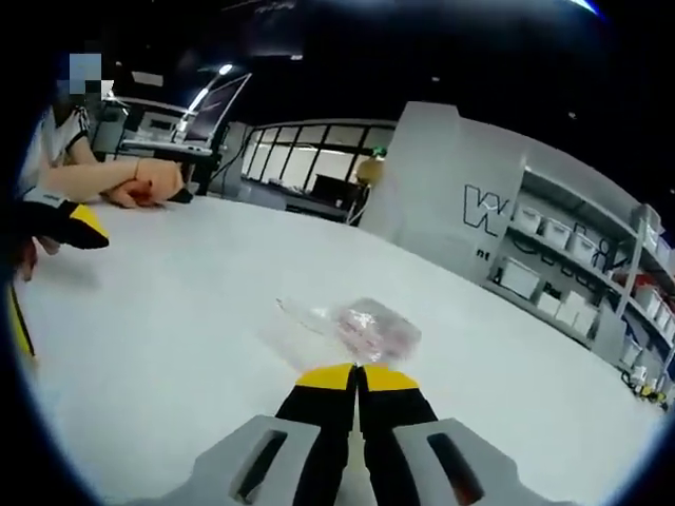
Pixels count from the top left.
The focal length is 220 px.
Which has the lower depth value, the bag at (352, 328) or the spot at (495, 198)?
The bag at (352, 328).
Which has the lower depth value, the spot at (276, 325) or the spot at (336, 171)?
The spot at (276, 325).
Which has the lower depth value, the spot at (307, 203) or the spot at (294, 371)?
The spot at (294, 371).
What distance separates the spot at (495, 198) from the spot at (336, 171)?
2.785 m.
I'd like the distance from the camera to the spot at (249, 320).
0.157 m.
